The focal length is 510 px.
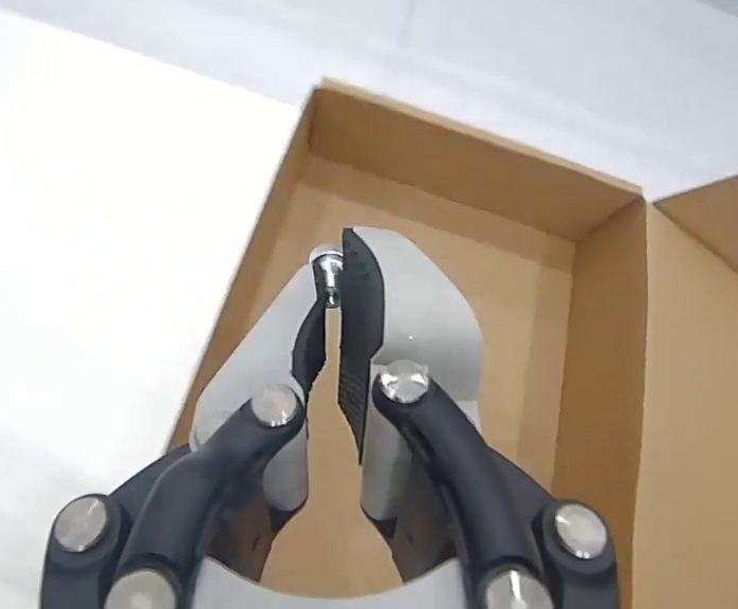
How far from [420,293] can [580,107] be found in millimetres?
1315

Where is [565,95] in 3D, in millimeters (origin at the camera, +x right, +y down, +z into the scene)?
(480, -502, 1221)

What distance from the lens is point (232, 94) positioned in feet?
1.161

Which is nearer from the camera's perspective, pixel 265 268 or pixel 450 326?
pixel 450 326

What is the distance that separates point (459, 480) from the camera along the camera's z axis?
0.076 m

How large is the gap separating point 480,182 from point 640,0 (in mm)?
1513

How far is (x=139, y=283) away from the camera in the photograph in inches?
11.90

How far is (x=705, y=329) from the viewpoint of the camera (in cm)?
30.8

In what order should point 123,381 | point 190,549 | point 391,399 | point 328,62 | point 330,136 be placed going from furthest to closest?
point 328,62, point 330,136, point 123,381, point 391,399, point 190,549

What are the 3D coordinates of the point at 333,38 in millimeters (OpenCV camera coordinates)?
(-94, -615, 1134)

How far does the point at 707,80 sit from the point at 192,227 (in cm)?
158.6

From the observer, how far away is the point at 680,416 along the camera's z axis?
27.8 centimetres

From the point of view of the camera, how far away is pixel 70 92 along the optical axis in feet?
1.077

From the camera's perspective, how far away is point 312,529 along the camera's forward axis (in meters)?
0.280

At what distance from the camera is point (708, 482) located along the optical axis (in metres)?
0.280

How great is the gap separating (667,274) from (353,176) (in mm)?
202

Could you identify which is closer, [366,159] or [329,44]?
[366,159]

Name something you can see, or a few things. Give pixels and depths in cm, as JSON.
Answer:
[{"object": "open brown cardboard box", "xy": [526, 337], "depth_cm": 33.6}]
